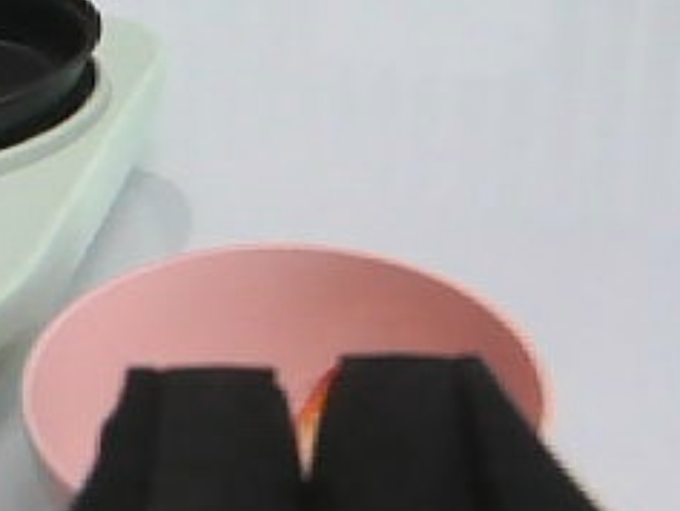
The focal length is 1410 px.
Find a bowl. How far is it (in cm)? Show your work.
Position in the image: (291, 308)
Edge pixels: (23, 387), (508, 319)
Span in pixels = √((508 − 23)² + (387 − 319)²) = 490 px
Real span ≈ 13.5 cm
Depth = focal length × real span / span in pixels = 1410 × 13.5 / 490 = 38.8 cm
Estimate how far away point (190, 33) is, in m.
0.745
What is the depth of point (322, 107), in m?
0.663
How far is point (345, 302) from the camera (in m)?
0.415
